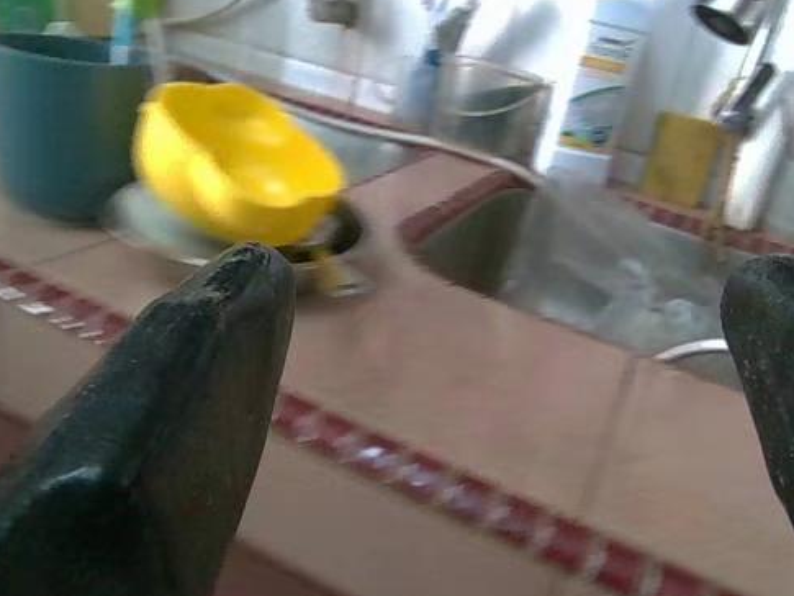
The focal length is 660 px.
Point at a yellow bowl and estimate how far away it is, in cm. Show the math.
Position in the image: (195, 162)
Edge pixels: (151, 94), (312, 229)
Span in the image = √((312 − 151)² + (229 − 94)²) = 210 px
Physical span ≈ 10.4 cm
Distance = focal length × physical span ÷ span in the image = 660 × 10.4 ÷ 210 = 32.7 cm
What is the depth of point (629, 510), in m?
0.243
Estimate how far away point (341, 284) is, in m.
0.349
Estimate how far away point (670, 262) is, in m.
0.646
